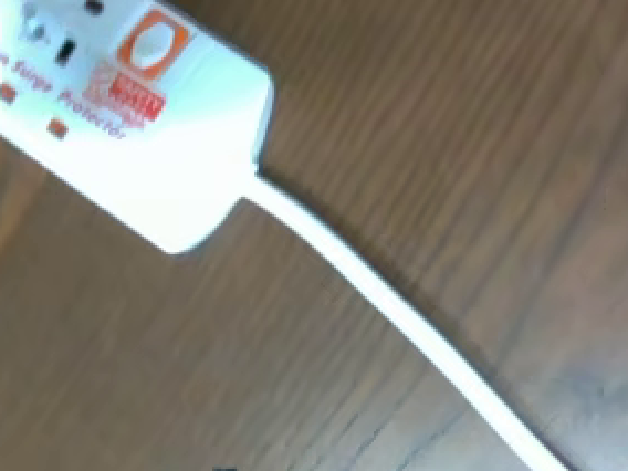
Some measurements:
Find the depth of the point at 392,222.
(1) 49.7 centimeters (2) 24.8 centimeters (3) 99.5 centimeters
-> (2) 24.8 centimeters
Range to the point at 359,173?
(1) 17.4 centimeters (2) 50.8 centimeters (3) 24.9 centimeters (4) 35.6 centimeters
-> (3) 24.9 centimeters
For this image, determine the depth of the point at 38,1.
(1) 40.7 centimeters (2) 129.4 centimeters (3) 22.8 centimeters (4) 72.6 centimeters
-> (3) 22.8 centimeters
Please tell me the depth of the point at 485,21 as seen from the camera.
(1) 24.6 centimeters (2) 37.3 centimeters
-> (1) 24.6 centimeters
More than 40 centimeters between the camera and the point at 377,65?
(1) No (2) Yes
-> (1) No
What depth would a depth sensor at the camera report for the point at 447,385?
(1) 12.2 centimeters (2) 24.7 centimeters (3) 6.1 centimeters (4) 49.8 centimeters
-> (2) 24.7 centimeters
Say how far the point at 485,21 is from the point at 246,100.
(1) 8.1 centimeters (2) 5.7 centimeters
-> (1) 8.1 centimeters
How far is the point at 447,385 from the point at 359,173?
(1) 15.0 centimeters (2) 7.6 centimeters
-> (2) 7.6 centimeters
